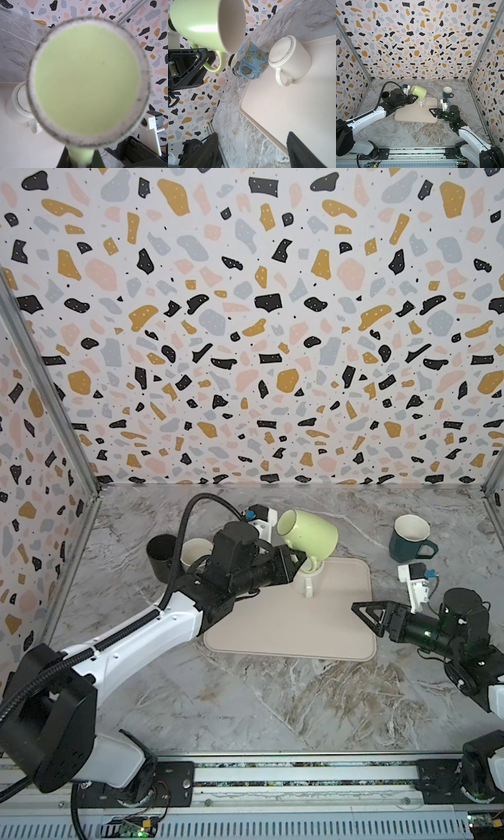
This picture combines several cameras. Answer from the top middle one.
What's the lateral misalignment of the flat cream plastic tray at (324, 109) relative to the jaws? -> For the flat cream plastic tray at (324, 109): 14.0 centimeters to the right.
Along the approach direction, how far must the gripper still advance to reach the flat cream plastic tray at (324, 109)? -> About 8.4 centimeters.
